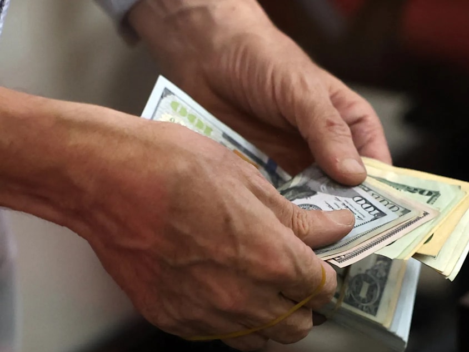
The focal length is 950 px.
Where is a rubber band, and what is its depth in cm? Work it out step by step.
Pixel: (267, 325)
Edges: (188, 340), (325, 282)
Apparent span = √((325 − 188)² + (340 − 282)²) = 149 px
Physical span ≈ 7.1 cm
Distance from the camera = focal length × physical span / apparent span = 950 × 7.1 / 149 = 45.3 cm
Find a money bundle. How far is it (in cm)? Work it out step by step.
Pixel: (377, 232)
Edges: (152, 93), (452, 279)
Apparent span = √((452 − 152)² + (279 − 93)²) = 353 px
Physical span ≈ 19.3 cm
Distance from the camera = focal length × physical span / apparent span = 950 × 19.3 / 353 = 51.9 cm
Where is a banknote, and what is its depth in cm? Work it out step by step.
Pixel: (364, 206)
Edges: (278, 188), (412, 228)
Apparent span = √((412 − 278)² + (228 − 188)²) = 140 px
Physical span ≈ 7.6 cm
Distance from the camera = focal length × physical span / apparent span = 950 × 7.6 / 140 = 51.6 cm
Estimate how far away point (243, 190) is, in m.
0.43
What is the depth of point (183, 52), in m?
0.64
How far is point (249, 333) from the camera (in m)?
0.46
